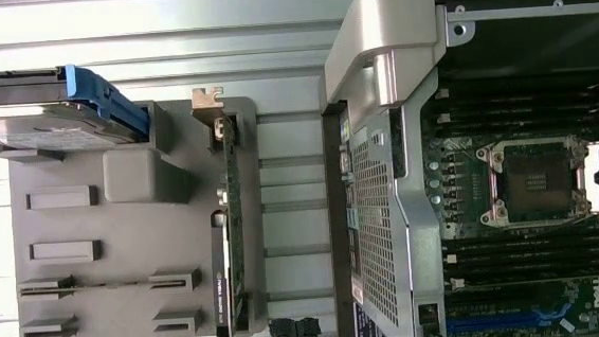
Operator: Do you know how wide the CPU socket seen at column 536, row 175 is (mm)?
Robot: 82 mm
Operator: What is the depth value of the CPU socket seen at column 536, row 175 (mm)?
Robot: 351 mm
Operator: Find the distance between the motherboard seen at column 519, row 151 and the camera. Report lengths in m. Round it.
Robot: 0.35 m
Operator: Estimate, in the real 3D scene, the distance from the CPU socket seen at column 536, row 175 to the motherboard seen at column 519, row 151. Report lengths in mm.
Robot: 25 mm
